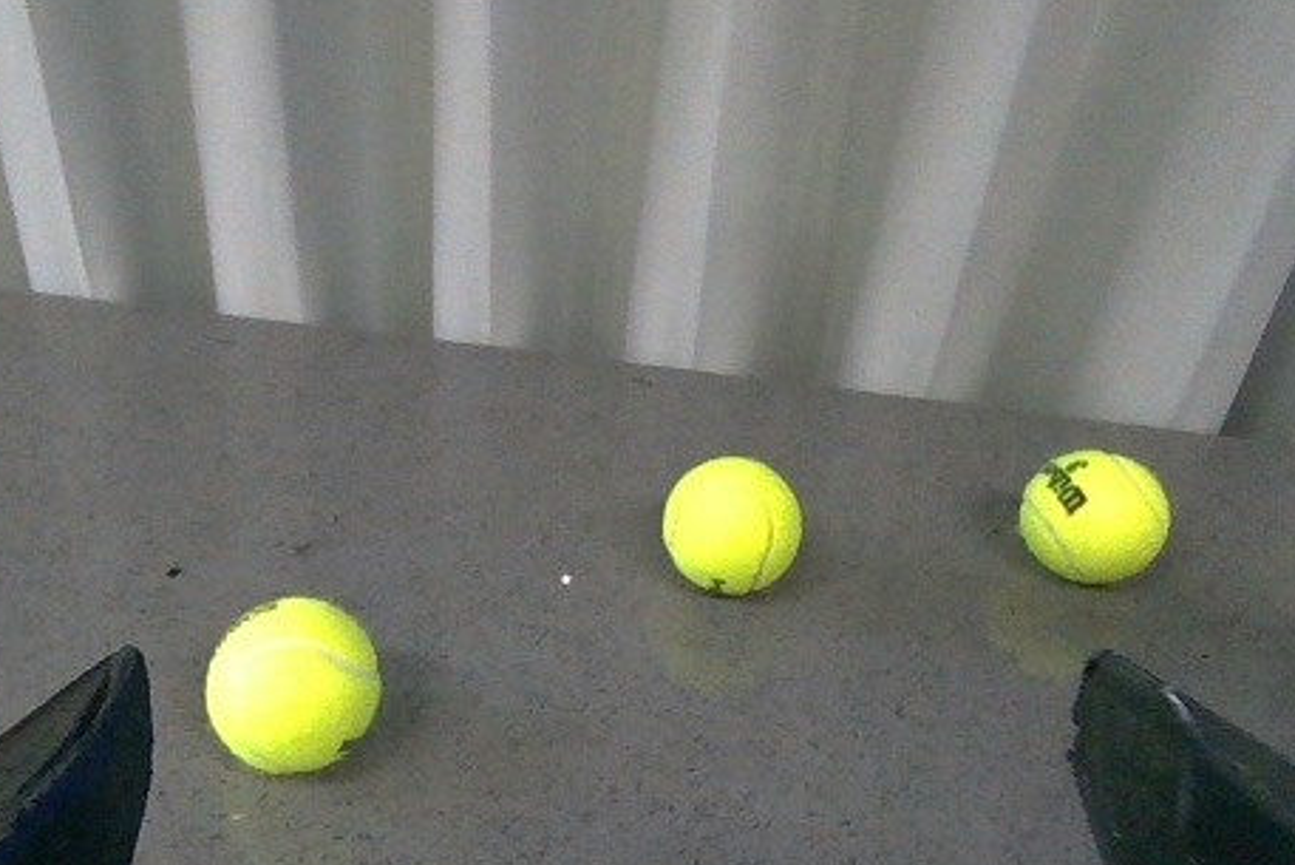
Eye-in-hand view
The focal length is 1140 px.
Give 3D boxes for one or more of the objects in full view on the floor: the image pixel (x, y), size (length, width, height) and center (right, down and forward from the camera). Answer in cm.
1. yellow tennis ball: [296, 682]; [6.4, 4.1, 5.9]; [-13.6, 10.5, 42.2] cm

